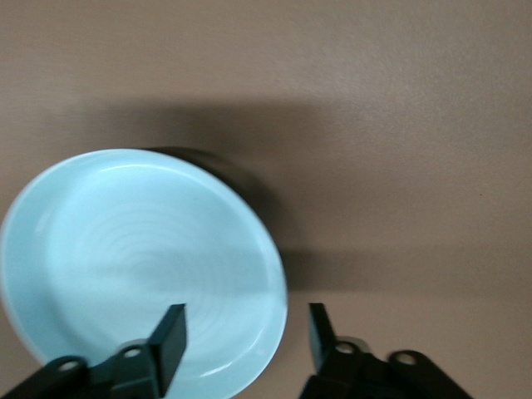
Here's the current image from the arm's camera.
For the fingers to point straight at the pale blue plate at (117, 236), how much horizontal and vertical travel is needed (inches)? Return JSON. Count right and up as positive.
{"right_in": -3.4, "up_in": 1.2}
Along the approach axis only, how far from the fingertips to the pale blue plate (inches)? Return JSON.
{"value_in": 1.9}
